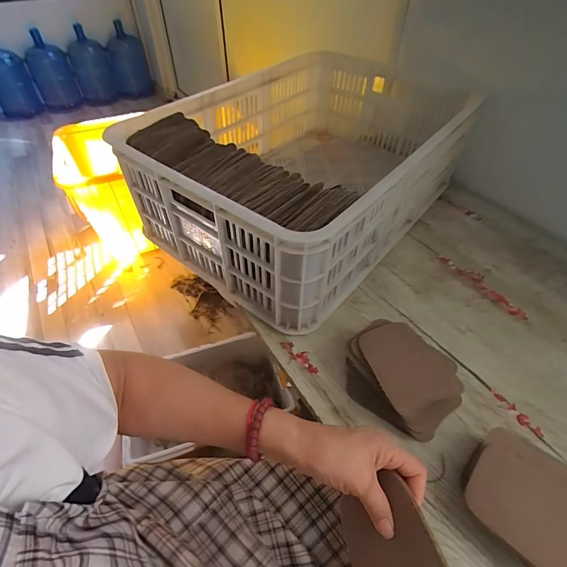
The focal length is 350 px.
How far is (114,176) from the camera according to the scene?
4.115 ft

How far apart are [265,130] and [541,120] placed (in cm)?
64.7

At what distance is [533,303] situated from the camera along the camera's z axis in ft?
1.889

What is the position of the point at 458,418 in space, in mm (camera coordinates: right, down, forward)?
(225, 172, 443)

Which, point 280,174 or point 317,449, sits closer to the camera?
point 317,449

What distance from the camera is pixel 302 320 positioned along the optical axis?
0.521 meters

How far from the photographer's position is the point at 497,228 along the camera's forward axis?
726 millimetres

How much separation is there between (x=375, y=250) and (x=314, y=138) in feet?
1.796

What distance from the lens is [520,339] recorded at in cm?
52.3

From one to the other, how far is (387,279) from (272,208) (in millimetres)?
274

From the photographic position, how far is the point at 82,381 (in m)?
0.263

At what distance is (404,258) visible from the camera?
0.659 metres

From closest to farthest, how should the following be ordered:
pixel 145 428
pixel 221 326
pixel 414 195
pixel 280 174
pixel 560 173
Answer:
pixel 145 428 → pixel 280 174 → pixel 414 195 → pixel 560 173 → pixel 221 326

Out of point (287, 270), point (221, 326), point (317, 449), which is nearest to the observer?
point (317, 449)

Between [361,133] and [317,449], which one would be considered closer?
[317,449]

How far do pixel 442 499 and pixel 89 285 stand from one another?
4.924 feet

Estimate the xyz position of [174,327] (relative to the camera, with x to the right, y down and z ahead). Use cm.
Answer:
(-41.4, 16.7, 131.1)

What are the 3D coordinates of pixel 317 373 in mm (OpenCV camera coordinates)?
(47, 127, 487)

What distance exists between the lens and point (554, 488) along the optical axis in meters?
0.347

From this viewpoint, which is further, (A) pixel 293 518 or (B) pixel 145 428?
(A) pixel 293 518

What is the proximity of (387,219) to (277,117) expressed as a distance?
1.661ft

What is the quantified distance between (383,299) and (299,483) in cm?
30.8

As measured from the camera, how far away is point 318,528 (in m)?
0.449
